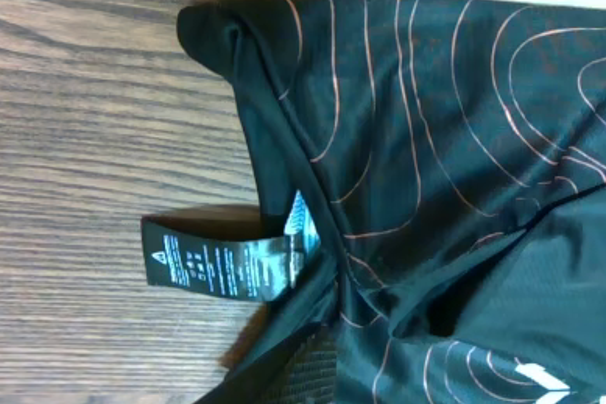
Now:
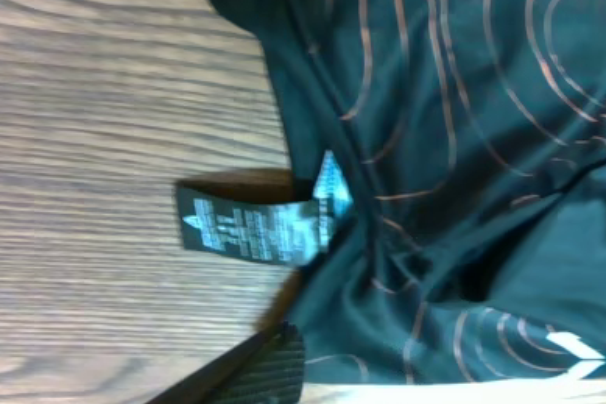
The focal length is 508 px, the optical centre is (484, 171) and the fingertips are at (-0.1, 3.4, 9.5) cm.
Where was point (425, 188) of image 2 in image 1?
[392, 227]
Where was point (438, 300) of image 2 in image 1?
[405, 334]
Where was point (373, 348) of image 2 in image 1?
[340, 382]
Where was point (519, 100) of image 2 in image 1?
[483, 144]
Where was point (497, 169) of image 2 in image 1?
[462, 209]
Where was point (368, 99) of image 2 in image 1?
[337, 142]
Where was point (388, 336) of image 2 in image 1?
[356, 370]
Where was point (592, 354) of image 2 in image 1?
[559, 385]
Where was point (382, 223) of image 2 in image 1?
[349, 261]
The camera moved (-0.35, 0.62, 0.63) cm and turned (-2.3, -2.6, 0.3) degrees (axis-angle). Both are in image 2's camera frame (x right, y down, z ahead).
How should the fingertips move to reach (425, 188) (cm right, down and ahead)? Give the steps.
Same point in image 1: (392, 227)
Lens distortion: small
With the camera's turn undone = (392, 227) rotated by (2.3, 2.6, -0.3) degrees = (416, 207)
Parallax in y = 207 - 188 = 19 px
Pixels from centre = 207 - 171 = 36 px
Depth = (focal length * move down - pixels from centre * move ahead) / parallax = (508 * 0.62 - 36 * 0.63) / 19 = (314.96 - 22.68) / 19 = 292.28 / 19 = 15.4 cm
Right of the camera = (x - centre x) * depth / focal length = (425 - 484) * 15.4 / 508 = -1.8 cm
Down from the camera = (y - centre y) * depth / focal length = (188 - 171) * 15.4 / 508 = 0.5 cm
Offset = (right, down, depth) - fingertips = (-1.8, 0.5, 15.4) - (-0.1, 3.4, 9.5) = (-1.7, -2.9, 5.9) cm
Between the fingers? no
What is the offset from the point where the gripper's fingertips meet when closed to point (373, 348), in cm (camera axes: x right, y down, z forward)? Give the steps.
Same point in image 1: (340, 382)
Lens distortion: small
With the camera's turn undone = (340, 382) rotated by (2.3, 2.6, -0.3) degrees = (368, 357)
Parallax in y = 357 - 348 = 9 px, too small to triangulate
Estimated depth: about 21.5 cm
Right of the camera = (x - centre x) * depth / focal length = (373 - 484) * 21.5 / 508 = -4.7 cm
Down from the camera = (y - centre y) * depth / focal length = (348 - 171) * 21.5 / 508 = 7.5 cm
Offset = (right, down, depth) - fingertips = (-4.7, 7.5, 21.5) - (-0.1, 3.4, 9.5) = (-4.6, 4.1, 12.0) cm
Between the fingers? no
